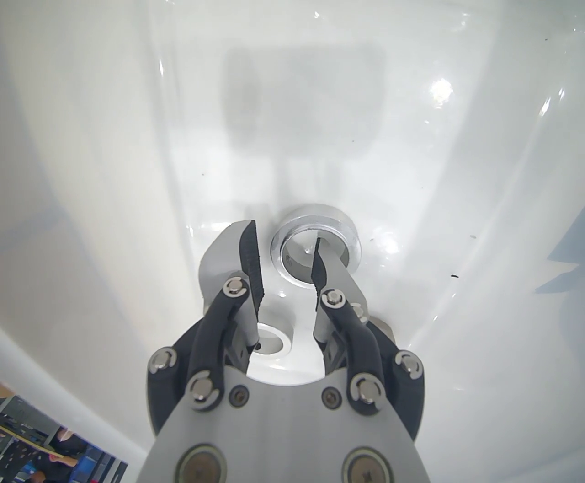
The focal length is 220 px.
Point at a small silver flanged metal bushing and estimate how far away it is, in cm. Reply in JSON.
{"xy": [326, 222], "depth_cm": 11.7}
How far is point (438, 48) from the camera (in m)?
0.077
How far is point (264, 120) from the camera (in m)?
0.100
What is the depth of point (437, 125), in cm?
9.1
